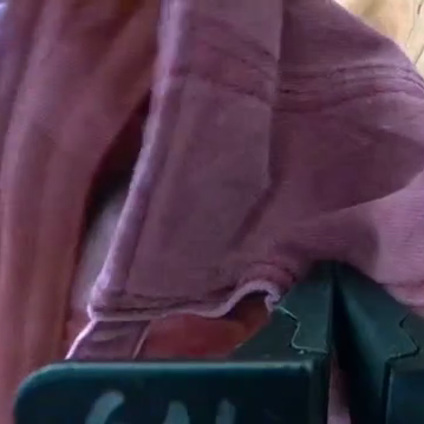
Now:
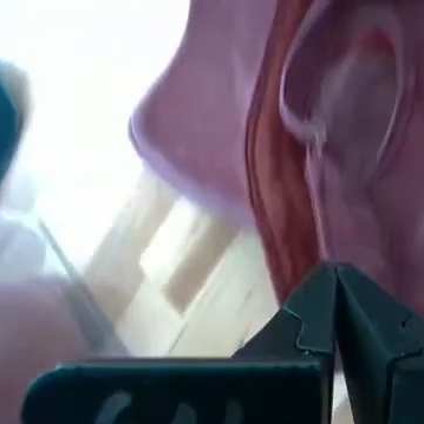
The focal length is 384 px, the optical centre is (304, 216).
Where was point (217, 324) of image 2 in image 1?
out of view
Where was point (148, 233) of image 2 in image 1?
out of view
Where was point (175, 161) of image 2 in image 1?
out of view
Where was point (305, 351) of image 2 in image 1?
on the gripper
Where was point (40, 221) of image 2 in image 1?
out of view
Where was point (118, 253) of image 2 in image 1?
out of view
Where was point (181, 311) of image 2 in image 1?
out of view
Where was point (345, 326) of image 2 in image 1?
on the gripper
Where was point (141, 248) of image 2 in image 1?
out of view
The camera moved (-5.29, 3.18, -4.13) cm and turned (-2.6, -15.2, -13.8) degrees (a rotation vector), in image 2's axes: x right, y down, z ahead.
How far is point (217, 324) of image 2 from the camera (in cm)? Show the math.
Same point in image 1: out of view, so can't triangulate
Estimated depth ≈ 18.9 cm
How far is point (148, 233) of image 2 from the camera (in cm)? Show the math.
Same point in image 1: out of view, so can't triangulate
Estimated depth ≈ 21.7 cm
